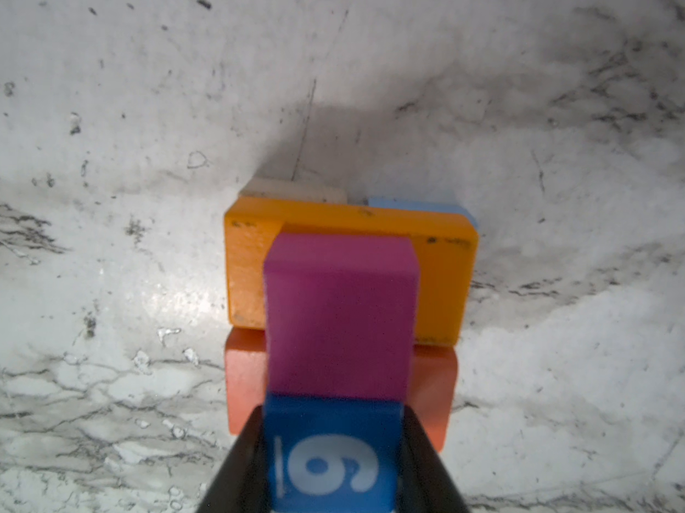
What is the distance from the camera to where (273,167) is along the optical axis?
0.347 feet

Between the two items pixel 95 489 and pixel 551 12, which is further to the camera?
pixel 95 489

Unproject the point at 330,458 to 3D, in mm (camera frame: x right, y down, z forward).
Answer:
(-3, 40, 84)

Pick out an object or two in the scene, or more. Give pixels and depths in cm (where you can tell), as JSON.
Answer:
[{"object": "red-orange slab", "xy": [433, 386], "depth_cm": 9.8}, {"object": "magenta block", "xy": [340, 312], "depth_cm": 7.2}, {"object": "light blue slab", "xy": [417, 206]}, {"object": "orange slab", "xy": [245, 272], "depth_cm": 8.8}, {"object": "tan slab", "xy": [297, 190]}]

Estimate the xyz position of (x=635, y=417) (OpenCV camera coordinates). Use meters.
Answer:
(0.105, 0.053, 0.140)

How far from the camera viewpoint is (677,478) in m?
0.152

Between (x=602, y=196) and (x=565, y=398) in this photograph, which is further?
(x=565, y=398)

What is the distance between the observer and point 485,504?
0.161 meters

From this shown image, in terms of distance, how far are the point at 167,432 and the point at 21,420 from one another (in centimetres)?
5.9

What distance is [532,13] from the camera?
0.288 feet

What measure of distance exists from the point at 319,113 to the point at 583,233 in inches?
3.35

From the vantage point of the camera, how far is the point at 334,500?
0.289 feet

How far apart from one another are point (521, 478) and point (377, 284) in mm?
130

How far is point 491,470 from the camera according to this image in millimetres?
153

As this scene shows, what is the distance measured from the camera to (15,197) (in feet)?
0.367

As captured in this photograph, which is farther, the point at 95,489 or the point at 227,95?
the point at 95,489

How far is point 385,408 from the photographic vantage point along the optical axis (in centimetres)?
8.0
